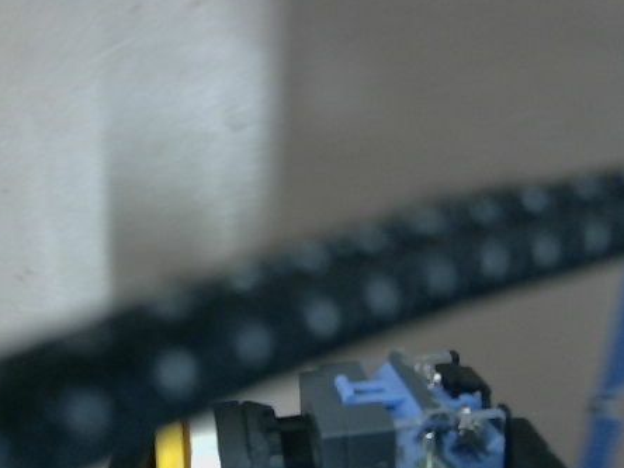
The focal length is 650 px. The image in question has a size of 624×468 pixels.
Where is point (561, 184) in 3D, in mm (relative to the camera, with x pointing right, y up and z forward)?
(62, 12, 165)

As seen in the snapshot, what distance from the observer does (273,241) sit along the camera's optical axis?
0.162m

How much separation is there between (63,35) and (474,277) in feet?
0.378

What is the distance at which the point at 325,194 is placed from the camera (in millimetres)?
160

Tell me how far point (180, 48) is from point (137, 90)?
0.046ft

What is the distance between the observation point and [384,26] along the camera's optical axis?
15.0 centimetres

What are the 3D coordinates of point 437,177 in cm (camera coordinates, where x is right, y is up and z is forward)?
(3.1, 1.4, 16.1)

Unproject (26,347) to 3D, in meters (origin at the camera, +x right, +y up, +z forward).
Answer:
(-0.073, -0.029, 0.164)

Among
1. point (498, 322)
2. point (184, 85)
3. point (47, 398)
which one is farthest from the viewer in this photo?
point (498, 322)

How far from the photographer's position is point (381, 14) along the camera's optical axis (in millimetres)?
149

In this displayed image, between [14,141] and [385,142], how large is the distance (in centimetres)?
8.8

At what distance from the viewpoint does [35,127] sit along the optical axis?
0.149 m

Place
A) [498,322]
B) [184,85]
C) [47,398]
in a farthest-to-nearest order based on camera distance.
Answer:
[498,322] → [184,85] → [47,398]

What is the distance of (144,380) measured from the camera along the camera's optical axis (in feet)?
0.457

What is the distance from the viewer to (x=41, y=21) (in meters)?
0.142

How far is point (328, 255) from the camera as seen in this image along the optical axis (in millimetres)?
164

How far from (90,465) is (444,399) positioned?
0.074m

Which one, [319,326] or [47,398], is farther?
[319,326]

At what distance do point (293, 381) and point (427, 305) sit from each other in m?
0.040

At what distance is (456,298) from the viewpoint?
17.0 cm

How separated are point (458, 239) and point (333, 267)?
32 millimetres

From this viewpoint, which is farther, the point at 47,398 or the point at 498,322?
the point at 498,322

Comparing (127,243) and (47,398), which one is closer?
(47,398)
